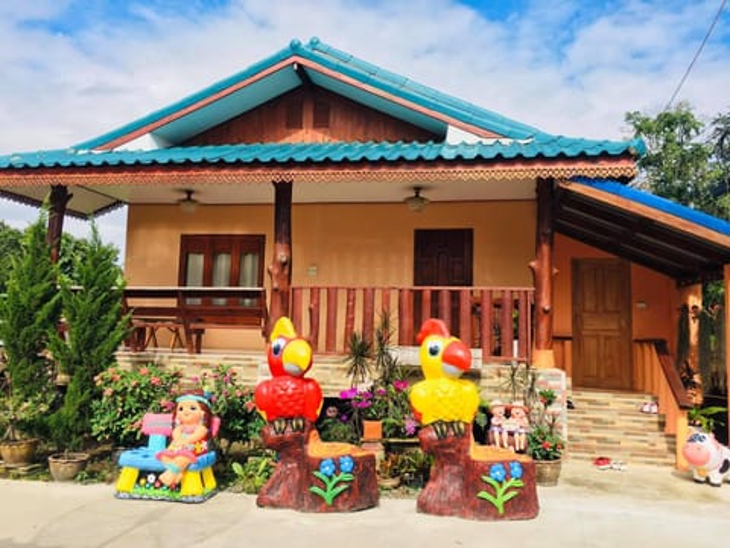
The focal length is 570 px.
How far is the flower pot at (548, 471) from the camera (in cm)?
610.5
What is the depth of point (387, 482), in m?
5.988
